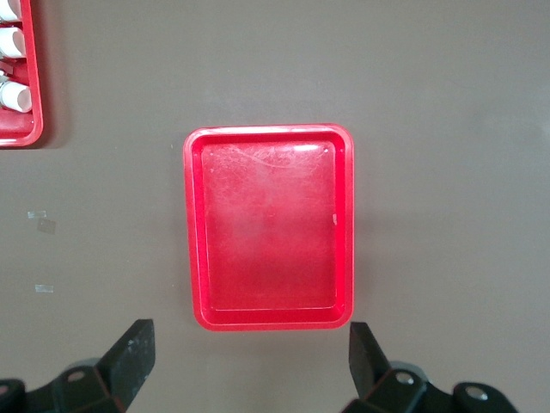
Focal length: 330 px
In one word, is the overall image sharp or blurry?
Sharp
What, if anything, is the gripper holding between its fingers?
Nothing
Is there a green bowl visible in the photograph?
No, there is not.
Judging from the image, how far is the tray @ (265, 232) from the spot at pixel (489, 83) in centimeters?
43.2
